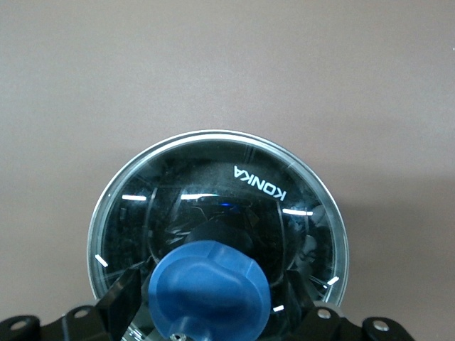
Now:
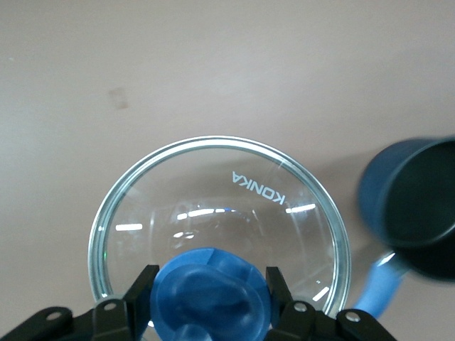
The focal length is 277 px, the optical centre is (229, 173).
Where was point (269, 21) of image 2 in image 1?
out of view
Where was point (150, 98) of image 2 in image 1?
out of view
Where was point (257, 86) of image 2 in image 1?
[19, 18]
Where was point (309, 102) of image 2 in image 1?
[88, 59]
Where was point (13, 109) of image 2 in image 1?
out of view
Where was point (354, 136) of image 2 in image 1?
[142, 120]
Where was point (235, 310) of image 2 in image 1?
moved
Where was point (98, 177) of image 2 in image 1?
out of view
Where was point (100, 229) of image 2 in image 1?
moved
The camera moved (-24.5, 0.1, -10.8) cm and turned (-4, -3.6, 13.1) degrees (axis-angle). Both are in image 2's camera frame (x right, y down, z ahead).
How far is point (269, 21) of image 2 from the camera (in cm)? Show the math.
In image 1: out of view, so can't triangulate
Depth: about 35.1 cm
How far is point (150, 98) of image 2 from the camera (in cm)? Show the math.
In image 1: out of view, so can't triangulate
Depth: about 37.7 cm
